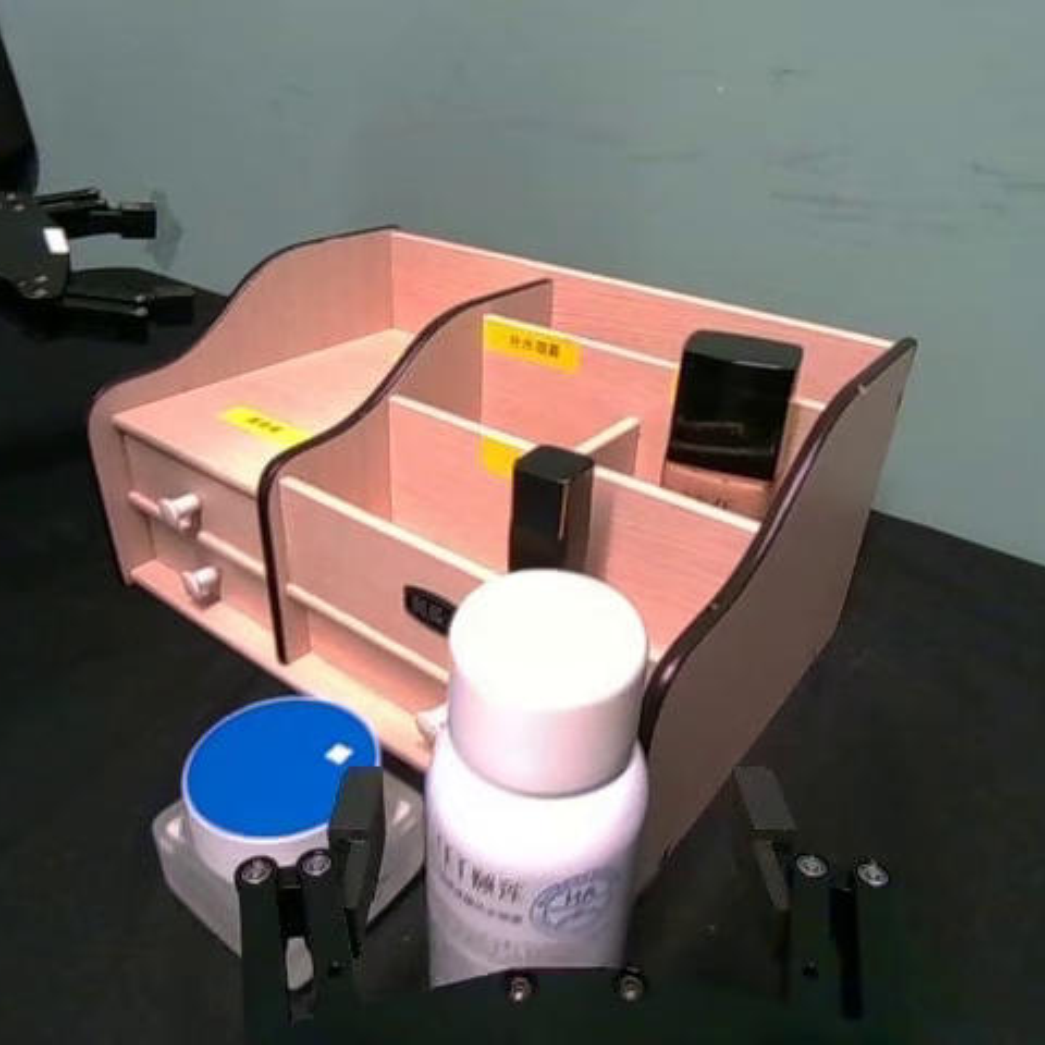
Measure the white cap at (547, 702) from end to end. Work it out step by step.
Physical size ≈ 4.1 cm
Endpoints: (545, 793), (550, 571)
Size in pixels = √((550 - 545)² + (793 - 571)²) = 222 px
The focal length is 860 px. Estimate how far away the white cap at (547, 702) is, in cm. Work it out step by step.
Depth = focal length × physical size / size in pixels = 860 × 4.1 / 222 = 15.9 cm
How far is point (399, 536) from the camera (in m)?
0.277
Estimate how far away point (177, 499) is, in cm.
34.7
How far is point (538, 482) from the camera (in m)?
0.253
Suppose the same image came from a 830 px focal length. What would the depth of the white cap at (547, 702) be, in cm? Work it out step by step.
Depth = focal length × physical size / size in pixels = 830 × 4.1 / 222 = 15.3 cm
